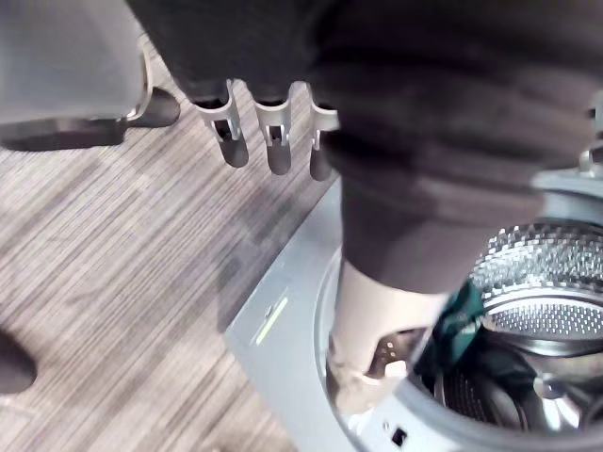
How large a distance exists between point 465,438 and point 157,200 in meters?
0.520

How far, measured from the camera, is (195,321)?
1.769 feet

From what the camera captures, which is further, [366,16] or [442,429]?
[442,429]

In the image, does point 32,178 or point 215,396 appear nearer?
point 32,178

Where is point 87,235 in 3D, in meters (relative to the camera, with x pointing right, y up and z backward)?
(-0.348, -0.002, -0.445)

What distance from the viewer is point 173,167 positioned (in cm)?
49.7

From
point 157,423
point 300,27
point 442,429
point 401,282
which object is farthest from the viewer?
point 157,423

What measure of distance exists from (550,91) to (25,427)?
0.695m

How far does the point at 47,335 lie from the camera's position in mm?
431

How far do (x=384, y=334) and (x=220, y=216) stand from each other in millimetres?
479

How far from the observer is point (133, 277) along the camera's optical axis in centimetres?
48.0

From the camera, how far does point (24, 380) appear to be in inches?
16.37

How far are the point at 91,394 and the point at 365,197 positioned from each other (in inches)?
23.85

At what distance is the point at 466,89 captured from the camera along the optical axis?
0.061 meters

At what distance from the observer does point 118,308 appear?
475 millimetres

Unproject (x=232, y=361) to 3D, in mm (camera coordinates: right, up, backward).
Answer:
(-158, -261, -585)

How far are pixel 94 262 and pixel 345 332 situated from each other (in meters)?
0.485

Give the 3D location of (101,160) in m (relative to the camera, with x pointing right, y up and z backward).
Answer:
(-0.325, 0.116, -0.445)

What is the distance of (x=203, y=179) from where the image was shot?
52.2cm

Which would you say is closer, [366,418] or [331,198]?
[366,418]

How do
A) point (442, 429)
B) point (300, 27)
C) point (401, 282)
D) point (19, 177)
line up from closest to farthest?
point (300, 27), point (401, 282), point (442, 429), point (19, 177)

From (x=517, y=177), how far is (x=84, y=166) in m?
0.545

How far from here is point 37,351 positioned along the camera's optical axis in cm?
42.7
